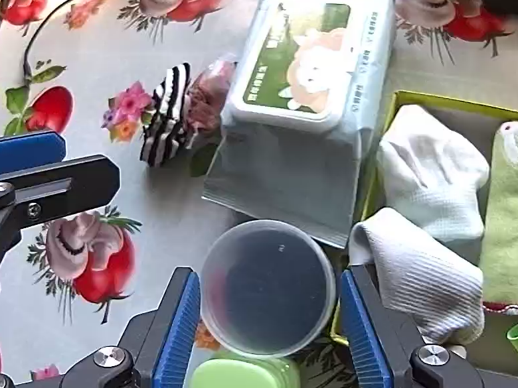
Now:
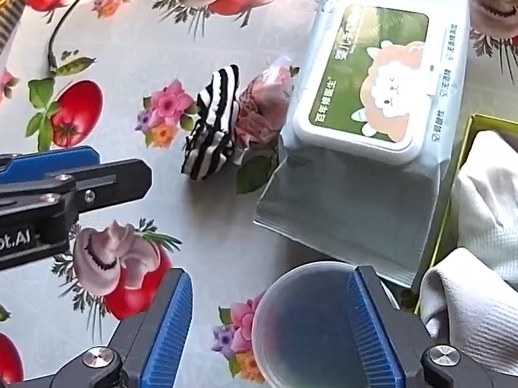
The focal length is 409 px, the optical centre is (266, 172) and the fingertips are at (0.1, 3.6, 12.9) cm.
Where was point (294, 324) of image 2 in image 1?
[235, 282]
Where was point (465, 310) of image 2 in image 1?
[391, 261]
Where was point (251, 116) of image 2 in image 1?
[200, 106]
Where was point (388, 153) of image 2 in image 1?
[311, 123]
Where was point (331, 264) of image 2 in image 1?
[264, 224]
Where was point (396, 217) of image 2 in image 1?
[325, 183]
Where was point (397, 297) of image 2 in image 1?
[332, 257]
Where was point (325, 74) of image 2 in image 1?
[258, 61]
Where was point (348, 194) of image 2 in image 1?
[281, 165]
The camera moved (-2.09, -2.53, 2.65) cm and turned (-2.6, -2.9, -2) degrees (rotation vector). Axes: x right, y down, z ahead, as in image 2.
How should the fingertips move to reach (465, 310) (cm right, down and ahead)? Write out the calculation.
In image 1: (391, 261)
Lens distortion: too large to triangulate
Depth by eye ≈ 16.0 cm
Right of the camera ≈ 8.9 cm
Down from the camera ≈ 6.2 cm
From the fingertips = (right, down, depth) - fingertips = (8.9, 6.2, 16.0) - (0.1, 3.6, 12.9) = (8.8, 2.6, 3.1) cm
Would the fingertips close on that exact spot? no
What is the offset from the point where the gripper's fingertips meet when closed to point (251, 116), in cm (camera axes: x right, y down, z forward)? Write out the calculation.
In image 1: (200, 106)
Lens distortion: small
Corrected for the turn = (200, 106) rotated by (2.6, 2.9, 2) degrees = (223, 85)
Parallax in y = 85 - 116 = -31 px
Pixels from centre = 85 - 172 = -87 px
Depth = (focal length * move down - pixels from centre * move ahead) / parallax = (409 * (-2.53) - (-87) * 2.65) / (-31) = (-1034.77 - (-230.55)) / (-31) = -804.22 / (-31) = 25.9 cm
Right of the camera = (x - centre x) * depth / focal length = (251 - 266) * 25.9 / 409 = -0.9 cm
Down from the camera = (y - centre y) * depth / focal length = (116 - 172) * 25.9 / 409 = -3.5 cm
From the fingertips = (right, down, depth) - fingertips = (-0.9, -3.5, 25.9) - (0.1, 3.6, 12.9) = (-1.0, -7.1, 13.0) cm
Would the fingertips close on that exact spot? no
